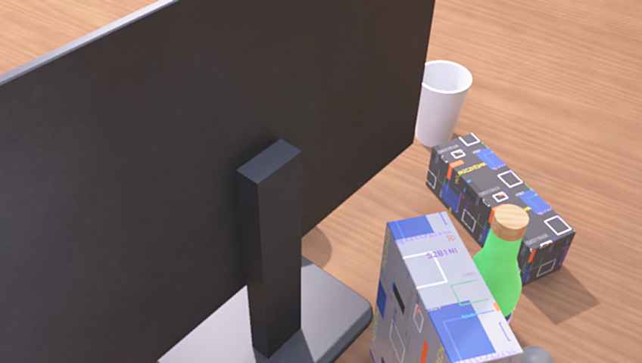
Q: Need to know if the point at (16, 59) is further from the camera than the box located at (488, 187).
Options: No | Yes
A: Yes
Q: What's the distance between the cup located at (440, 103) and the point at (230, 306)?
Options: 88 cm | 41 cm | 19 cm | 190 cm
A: 41 cm
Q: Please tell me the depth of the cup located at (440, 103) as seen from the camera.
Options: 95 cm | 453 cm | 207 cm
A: 95 cm
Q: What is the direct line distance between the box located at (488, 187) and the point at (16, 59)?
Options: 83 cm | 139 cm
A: 83 cm
